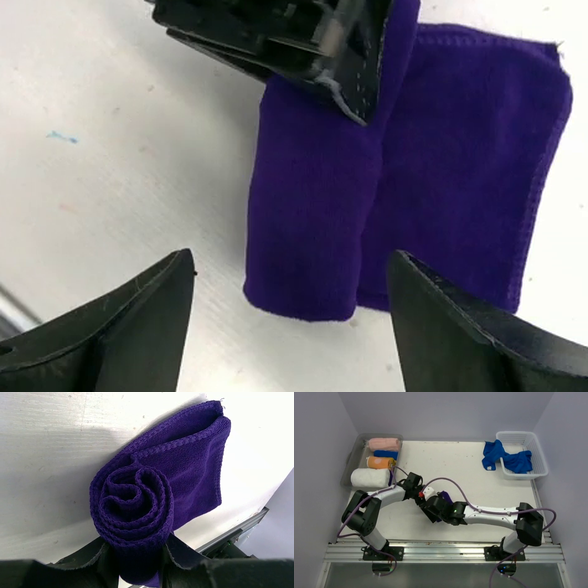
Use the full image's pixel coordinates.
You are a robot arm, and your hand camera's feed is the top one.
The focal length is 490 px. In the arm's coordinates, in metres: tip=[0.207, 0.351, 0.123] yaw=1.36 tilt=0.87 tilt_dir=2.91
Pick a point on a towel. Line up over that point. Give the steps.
Towel: pixel (470, 173)
Where the gripper would land: (286, 243)
Gap right in the picture ≈ 0.093 m
Gap up in the picture ≈ 0.033 m
Picture right, in the arm's axes = (cos(yaw), sin(yaw)) = (cos(1.36), sin(1.36)) = (0.209, 0.978)
Picture up, in the arm's axes = (-sin(yaw), cos(yaw)) = (-0.978, 0.209)
Move = gap right × picture right + gap up × picture up = 0.093 × (0.209, 0.978) + 0.033 × (-0.978, 0.209) = (-0.013, 0.098) m
Goal = tip + move = (0.207, 0.351) + (-0.013, 0.098) = (0.194, 0.449) m
Distance to move = √((-0.013)² + 0.098²) = 0.099 m
Already lined up (within 0.02 m)? 0.099 ≥ 0.02, so no
